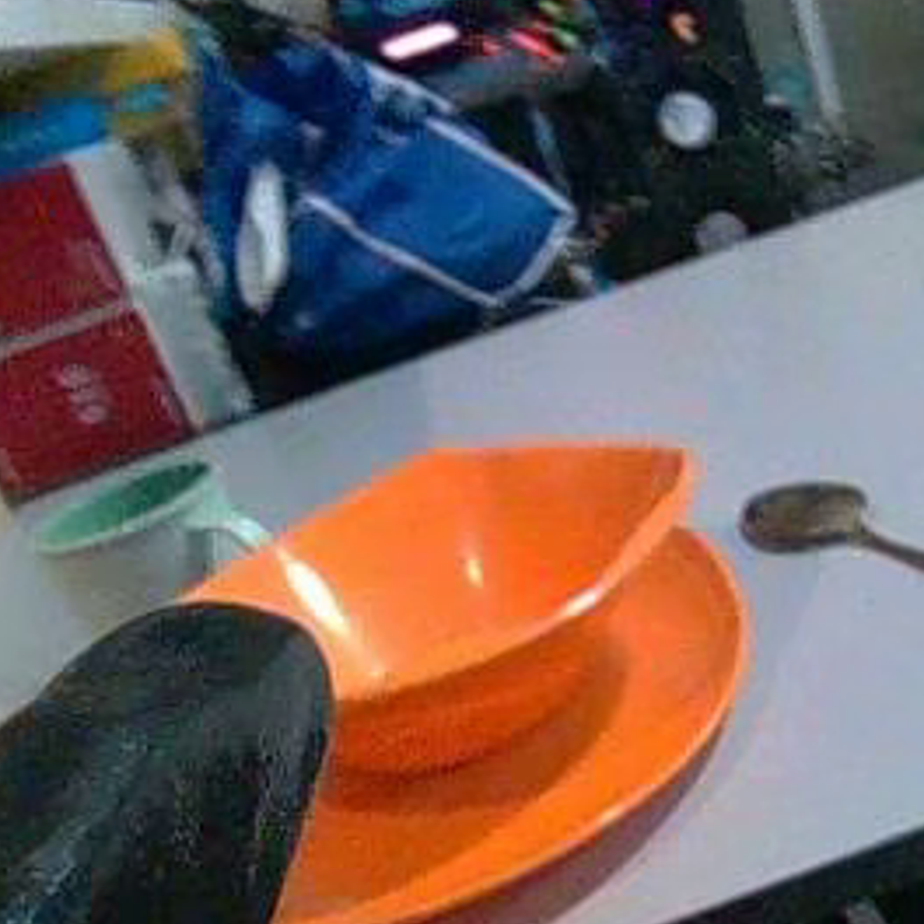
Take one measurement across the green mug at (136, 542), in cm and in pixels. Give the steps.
Actual size ≈ 7.3 cm
Edge pixels: (63, 589), (223, 489)
Size in pixels = √((223 - 63)² + (589 - 489)²) = 189 px
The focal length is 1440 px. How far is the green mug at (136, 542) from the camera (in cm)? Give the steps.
Distance from the camera = focal length × actual size / size in pixels = 1440 × 7.3 / 189 = 55.6 cm
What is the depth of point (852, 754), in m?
0.401
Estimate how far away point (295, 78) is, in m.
1.081
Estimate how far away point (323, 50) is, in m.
1.075
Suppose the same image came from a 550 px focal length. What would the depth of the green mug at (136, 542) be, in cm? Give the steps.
Distance from the camera = focal length × actual size / size in pixels = 550 × 7.3 / 189 = 21.2 cm
